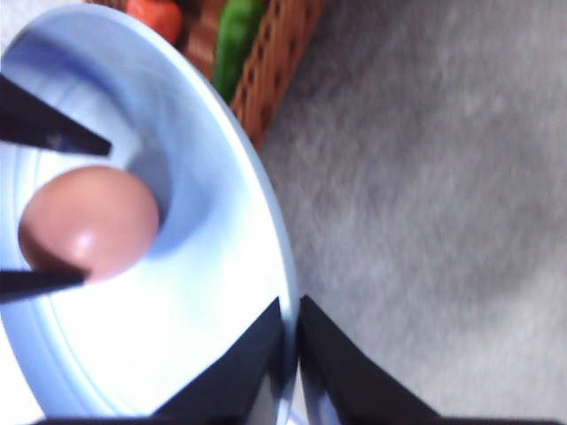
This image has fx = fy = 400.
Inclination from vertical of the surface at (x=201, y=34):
89 deg
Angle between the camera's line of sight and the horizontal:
54 deg
